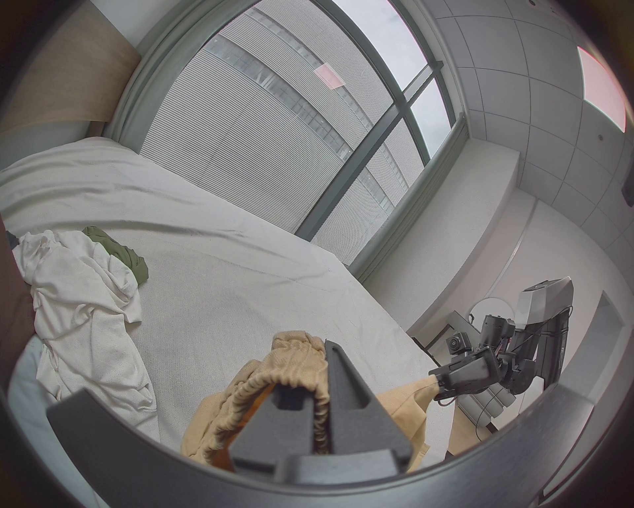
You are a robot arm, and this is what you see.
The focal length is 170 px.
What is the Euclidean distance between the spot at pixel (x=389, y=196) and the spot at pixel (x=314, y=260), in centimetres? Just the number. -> 123.0
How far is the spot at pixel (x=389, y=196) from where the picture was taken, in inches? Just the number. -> 67.1
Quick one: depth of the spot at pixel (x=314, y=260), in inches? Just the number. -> 40.9
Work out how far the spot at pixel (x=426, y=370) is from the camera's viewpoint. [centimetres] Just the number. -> 62.9
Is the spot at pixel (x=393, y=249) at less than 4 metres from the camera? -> Yes
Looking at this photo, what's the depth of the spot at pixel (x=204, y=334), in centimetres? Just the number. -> 24.4
